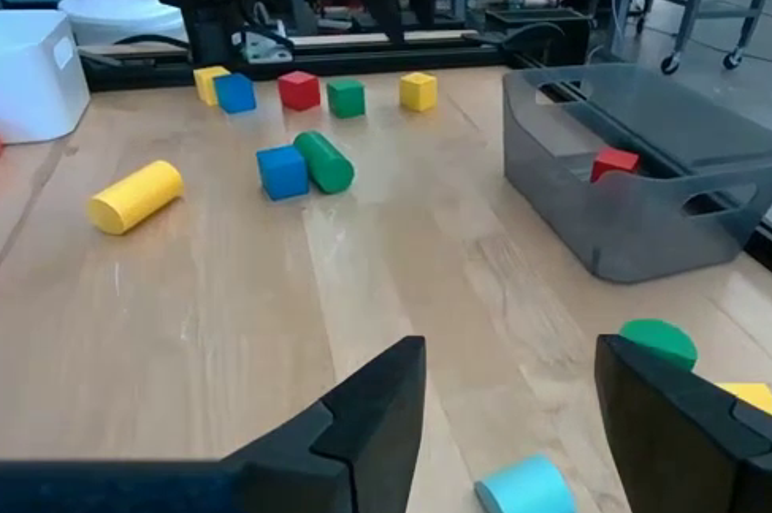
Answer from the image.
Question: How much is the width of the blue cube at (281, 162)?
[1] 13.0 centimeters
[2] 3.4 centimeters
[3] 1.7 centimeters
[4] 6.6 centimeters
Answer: 2

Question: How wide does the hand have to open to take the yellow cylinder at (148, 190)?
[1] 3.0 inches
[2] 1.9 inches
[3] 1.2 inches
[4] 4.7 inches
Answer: 3

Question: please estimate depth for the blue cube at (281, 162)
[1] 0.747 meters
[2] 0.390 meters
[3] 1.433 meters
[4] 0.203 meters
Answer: 2

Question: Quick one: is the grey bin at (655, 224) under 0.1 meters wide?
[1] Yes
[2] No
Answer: 2

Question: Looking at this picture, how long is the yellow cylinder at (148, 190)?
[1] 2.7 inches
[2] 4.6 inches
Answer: 1

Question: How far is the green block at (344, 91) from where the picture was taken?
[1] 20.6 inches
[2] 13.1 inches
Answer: 1

